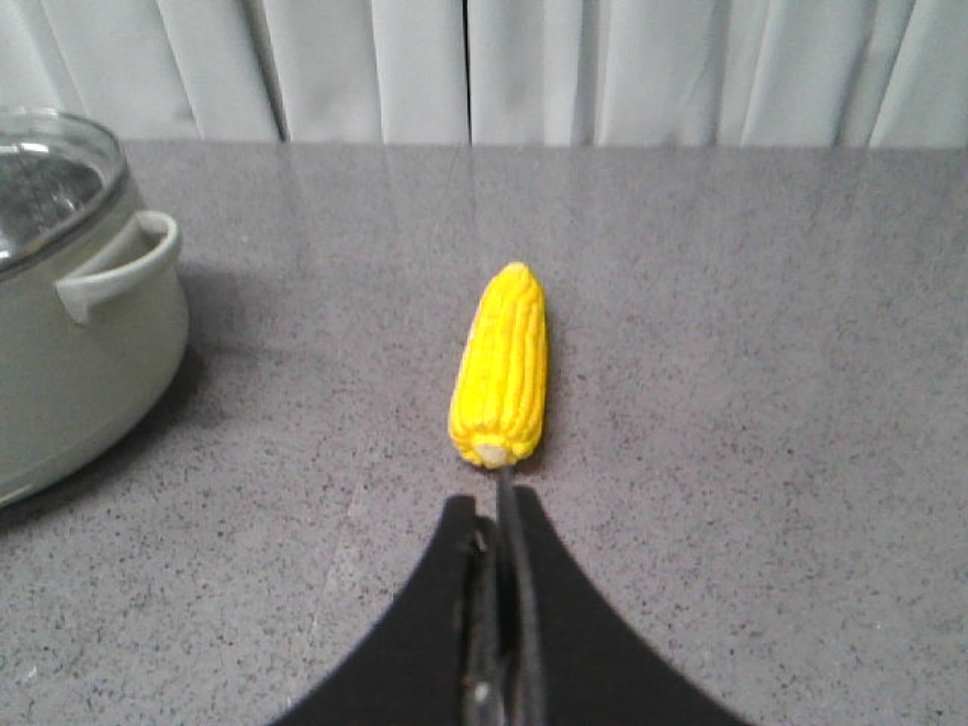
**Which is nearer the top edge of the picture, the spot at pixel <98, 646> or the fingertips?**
The fingertips

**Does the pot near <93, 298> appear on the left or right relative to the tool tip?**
left

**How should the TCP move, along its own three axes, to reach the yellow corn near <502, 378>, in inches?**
right by 0.3, then down by 3.4, then forward by 10.7

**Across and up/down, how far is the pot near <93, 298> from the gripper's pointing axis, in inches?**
left by 7.4, then down by 1.3

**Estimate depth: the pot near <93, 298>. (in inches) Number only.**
14.0

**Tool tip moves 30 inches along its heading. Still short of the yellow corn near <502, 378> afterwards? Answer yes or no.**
No

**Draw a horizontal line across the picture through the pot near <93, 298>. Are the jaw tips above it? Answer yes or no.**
No

